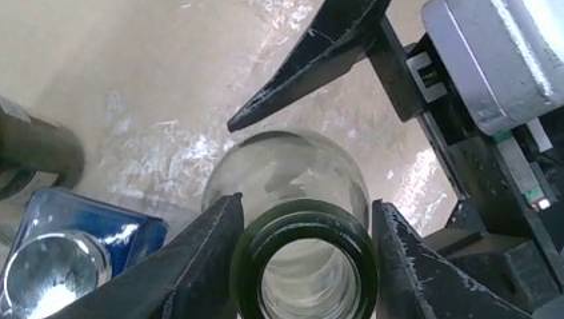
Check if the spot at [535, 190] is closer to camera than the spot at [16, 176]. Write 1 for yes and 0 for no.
1
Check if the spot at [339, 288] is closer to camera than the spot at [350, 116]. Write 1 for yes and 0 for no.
1
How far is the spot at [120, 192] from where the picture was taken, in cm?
approximately 53.8 centimetres
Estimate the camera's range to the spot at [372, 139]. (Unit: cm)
approximately 55.7 centimetres
